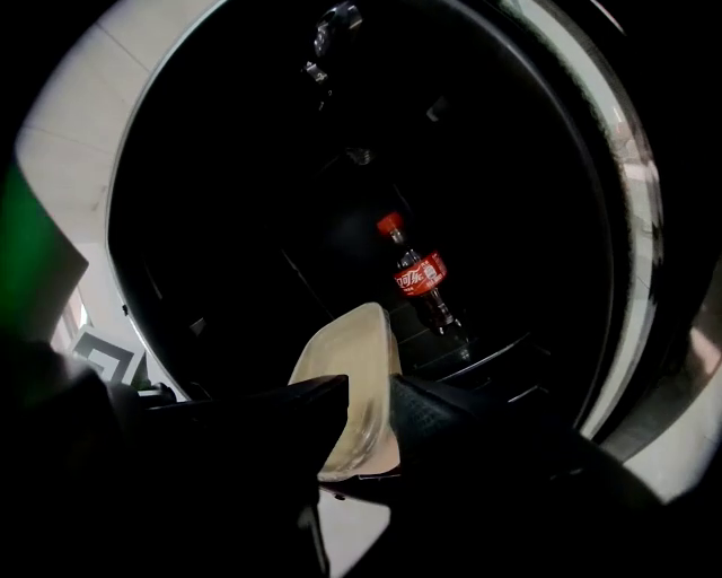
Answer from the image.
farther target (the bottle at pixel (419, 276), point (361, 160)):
Point (361, 160).
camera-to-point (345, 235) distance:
14 inches.
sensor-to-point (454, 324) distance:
8 inches.
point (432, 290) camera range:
7 inches.
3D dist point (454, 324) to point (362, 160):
11 inches.
